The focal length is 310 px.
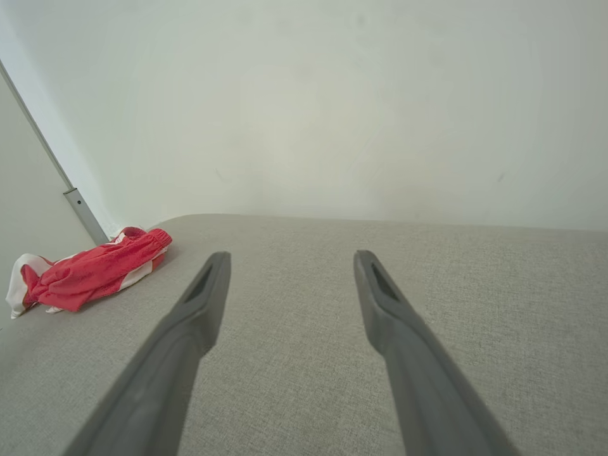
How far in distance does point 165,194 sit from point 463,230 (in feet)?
2.435

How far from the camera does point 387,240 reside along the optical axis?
13.69 inches

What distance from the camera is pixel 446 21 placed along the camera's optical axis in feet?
1.232

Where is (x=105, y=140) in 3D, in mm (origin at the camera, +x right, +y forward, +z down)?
(-555, 856, -246)

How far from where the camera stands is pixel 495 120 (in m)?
0.403

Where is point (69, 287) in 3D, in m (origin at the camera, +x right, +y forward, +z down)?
(-0.270, 0.351, 0.069)

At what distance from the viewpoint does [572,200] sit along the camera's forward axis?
400 mm

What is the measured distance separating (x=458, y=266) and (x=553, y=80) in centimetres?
27.0

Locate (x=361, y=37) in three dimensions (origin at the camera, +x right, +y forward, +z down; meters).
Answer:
(0.082, 0.431, -0.268)

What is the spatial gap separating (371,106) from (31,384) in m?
0.526

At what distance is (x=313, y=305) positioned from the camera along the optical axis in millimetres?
270

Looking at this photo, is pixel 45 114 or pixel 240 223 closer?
pixel 240 223

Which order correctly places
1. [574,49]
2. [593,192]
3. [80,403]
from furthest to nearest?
[593,192] > [574,49] > [80,403]

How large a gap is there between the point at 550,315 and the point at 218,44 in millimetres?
604

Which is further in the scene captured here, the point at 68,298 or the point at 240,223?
the point at 240,223

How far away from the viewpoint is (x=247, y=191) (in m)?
0.682

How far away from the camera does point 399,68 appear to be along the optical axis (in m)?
0.428

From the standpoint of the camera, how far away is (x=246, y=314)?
11.00 inches

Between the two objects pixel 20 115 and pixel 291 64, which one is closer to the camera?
pixel 291 64

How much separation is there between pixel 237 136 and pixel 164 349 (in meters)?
0.603

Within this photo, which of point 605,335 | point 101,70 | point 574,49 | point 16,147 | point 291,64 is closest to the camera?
point 605,335

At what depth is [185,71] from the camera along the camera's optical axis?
0.609 m

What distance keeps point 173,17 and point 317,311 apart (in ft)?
1.976
